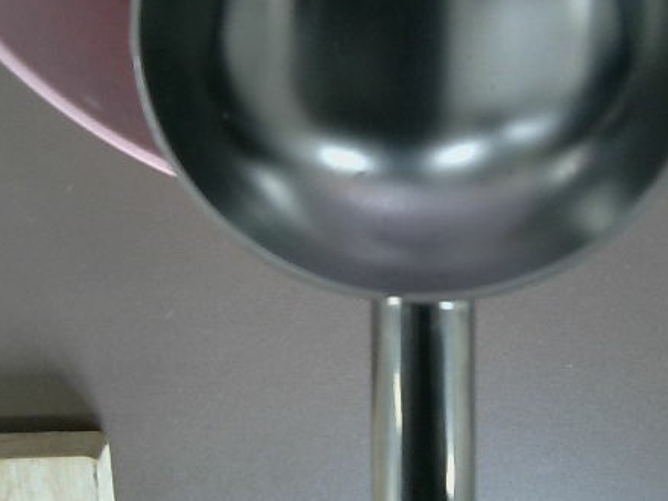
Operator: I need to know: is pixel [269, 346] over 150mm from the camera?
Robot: yes
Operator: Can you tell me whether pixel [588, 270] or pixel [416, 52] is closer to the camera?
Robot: pixel [416, 52]
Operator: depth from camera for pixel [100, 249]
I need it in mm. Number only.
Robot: 242
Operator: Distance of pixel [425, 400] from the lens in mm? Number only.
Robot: 105
